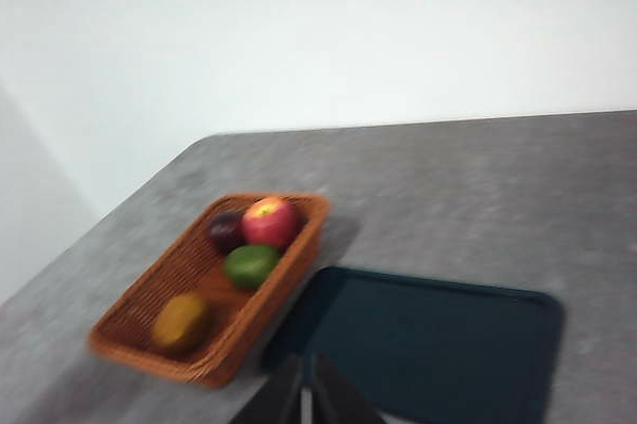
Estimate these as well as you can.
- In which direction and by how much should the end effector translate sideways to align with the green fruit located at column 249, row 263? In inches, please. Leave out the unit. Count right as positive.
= -2.5
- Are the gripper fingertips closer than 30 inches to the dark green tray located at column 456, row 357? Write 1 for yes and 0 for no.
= 1
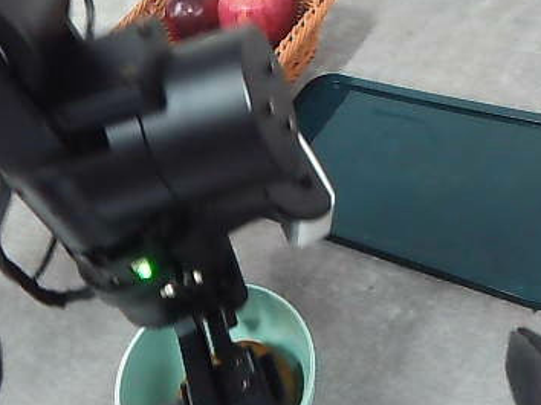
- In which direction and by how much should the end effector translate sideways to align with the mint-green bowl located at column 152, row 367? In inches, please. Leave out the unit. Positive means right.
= -2.5
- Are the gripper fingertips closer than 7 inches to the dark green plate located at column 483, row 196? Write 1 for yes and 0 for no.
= 0
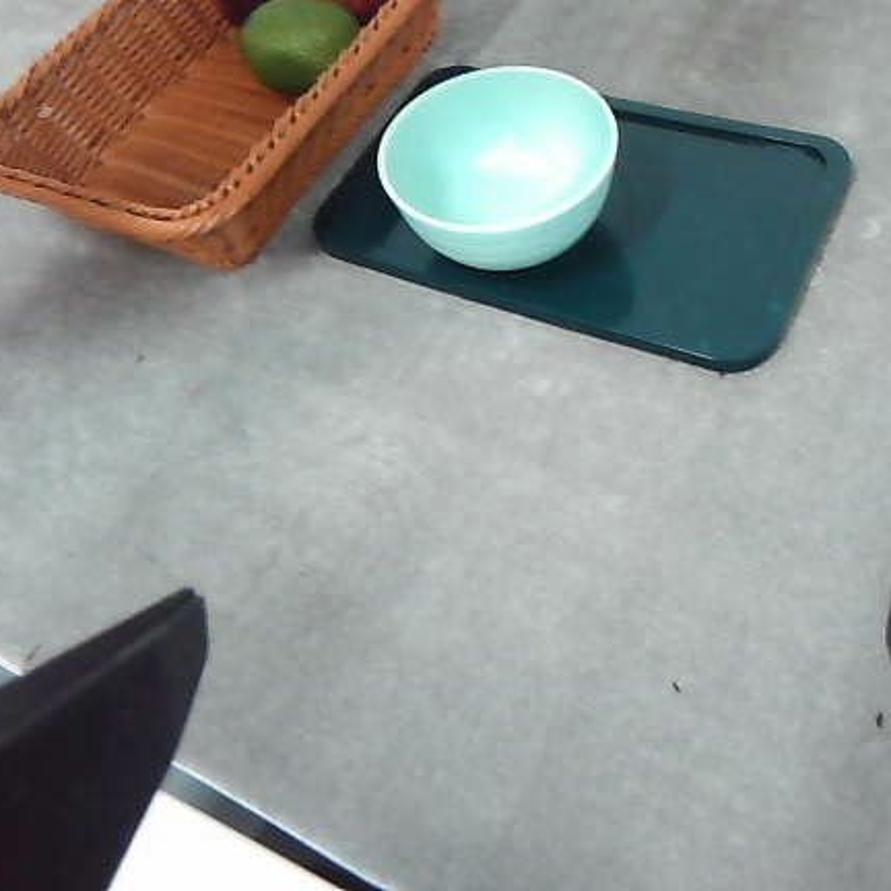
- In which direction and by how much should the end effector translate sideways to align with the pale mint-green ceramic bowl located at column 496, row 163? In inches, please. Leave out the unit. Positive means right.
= -1.1
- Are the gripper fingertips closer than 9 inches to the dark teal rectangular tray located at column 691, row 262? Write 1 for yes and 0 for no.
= 0
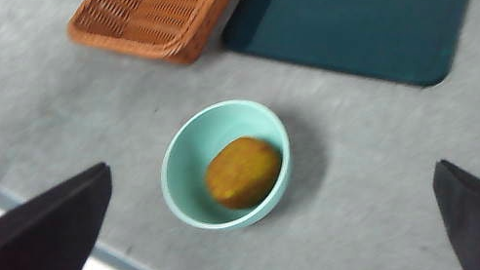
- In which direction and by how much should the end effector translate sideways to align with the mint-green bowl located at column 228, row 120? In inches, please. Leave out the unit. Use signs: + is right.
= -1.7
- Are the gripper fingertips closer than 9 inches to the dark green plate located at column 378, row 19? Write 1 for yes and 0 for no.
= 0
